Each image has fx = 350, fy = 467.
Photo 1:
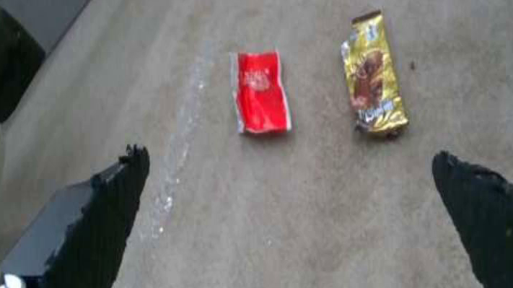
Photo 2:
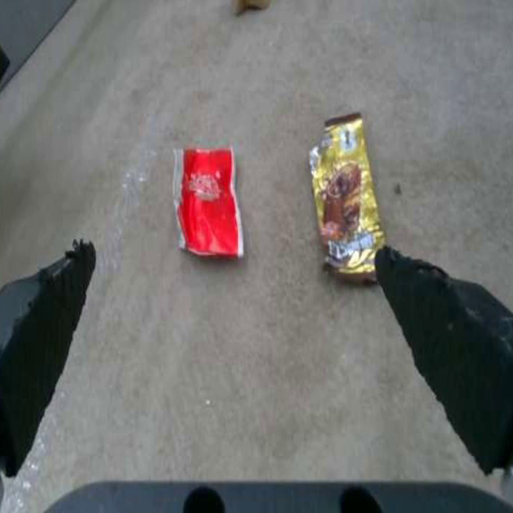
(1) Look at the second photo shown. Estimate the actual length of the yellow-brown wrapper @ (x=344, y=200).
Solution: Around 8.0 inches
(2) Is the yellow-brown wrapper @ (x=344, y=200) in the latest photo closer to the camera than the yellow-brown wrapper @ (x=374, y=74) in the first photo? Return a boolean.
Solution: True
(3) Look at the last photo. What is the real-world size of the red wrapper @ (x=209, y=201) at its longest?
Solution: Around 5.8 inches
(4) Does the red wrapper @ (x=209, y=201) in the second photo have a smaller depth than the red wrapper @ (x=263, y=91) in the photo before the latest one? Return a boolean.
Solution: True
